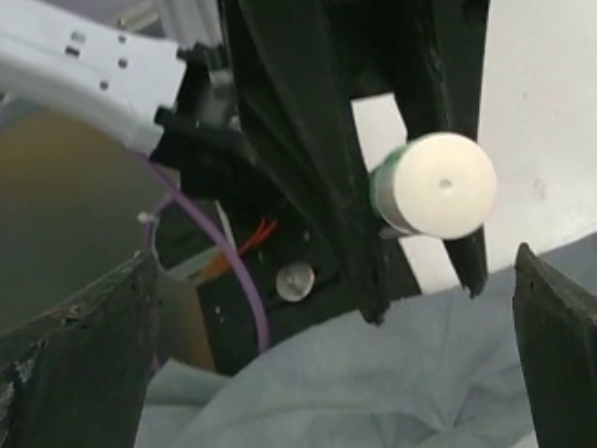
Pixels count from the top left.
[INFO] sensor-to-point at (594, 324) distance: 4 inches
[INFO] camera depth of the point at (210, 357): 22 inches
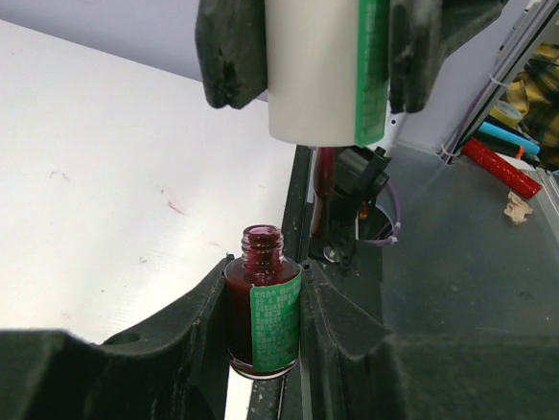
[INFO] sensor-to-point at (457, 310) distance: 21 inches
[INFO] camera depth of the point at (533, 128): 45 inches
